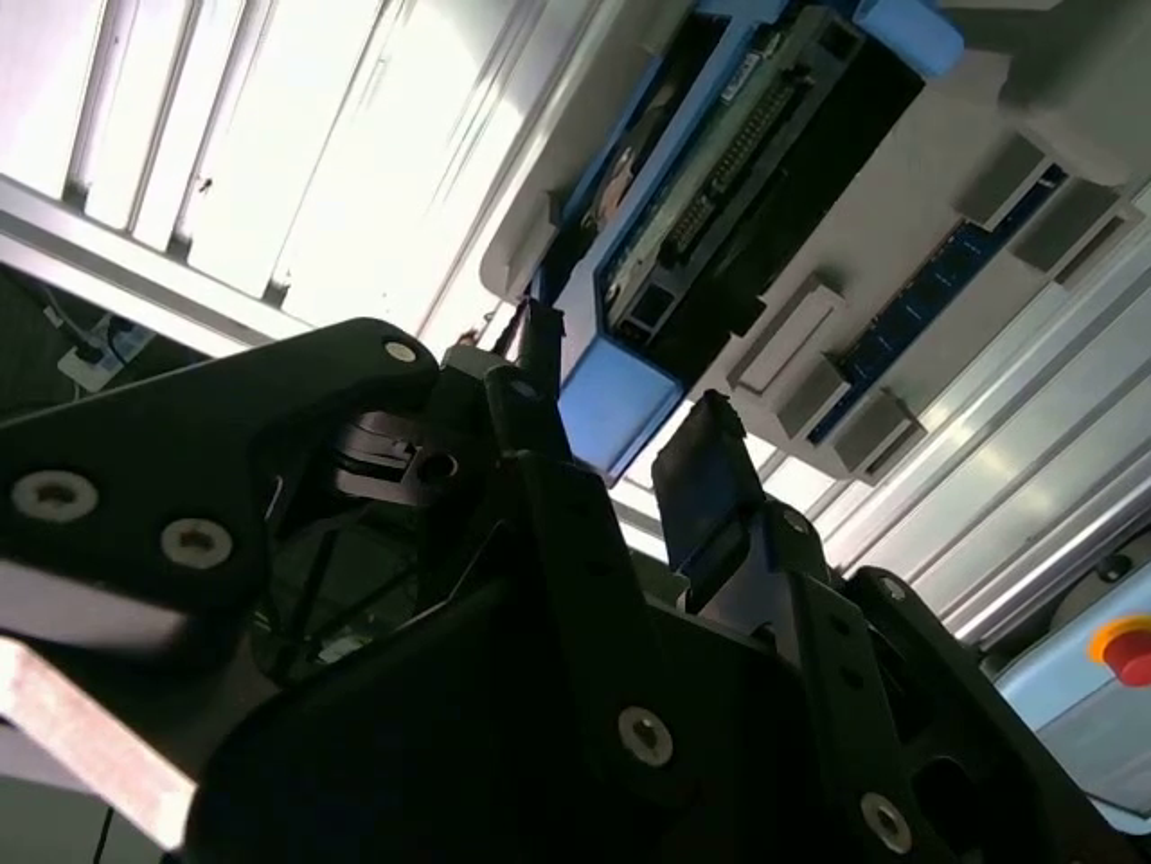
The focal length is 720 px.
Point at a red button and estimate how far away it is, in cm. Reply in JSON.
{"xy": [1128, 652], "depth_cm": 35.6}
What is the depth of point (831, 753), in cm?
7.4
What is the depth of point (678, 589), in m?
0.131
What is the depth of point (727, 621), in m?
0.113
